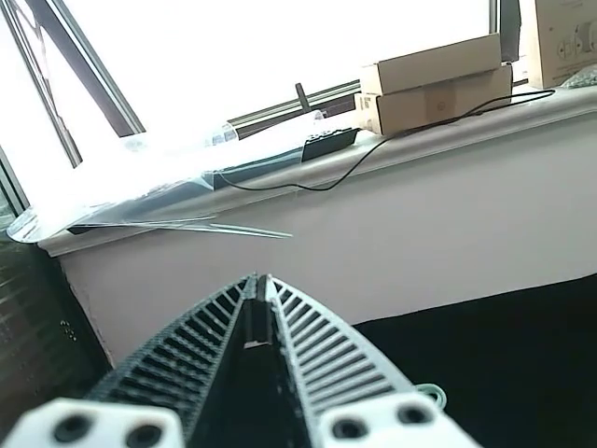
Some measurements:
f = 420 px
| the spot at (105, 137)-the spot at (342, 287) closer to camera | the spot at (342, 287) |
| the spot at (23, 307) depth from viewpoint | 62.0 cm |
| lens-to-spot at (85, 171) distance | 71.8 cm |
